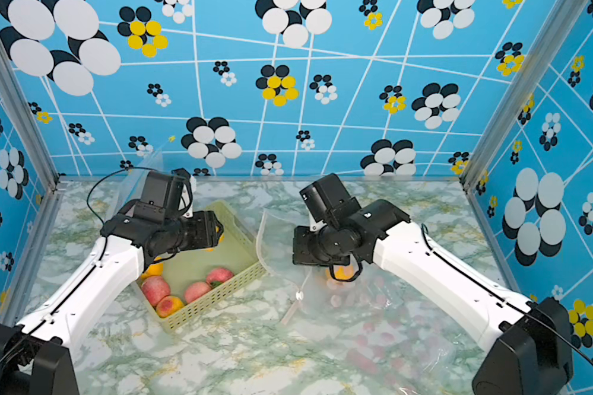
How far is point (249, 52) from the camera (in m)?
0.987
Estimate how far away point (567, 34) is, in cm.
89.6
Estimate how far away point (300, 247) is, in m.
0.761
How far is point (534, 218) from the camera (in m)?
1.005
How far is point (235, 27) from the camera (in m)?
0.941
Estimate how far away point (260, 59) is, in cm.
100.7
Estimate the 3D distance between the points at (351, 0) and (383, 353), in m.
0.734
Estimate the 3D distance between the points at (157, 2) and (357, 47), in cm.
44.3
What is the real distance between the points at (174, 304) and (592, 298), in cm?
82.1
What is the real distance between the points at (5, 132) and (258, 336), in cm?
76.0
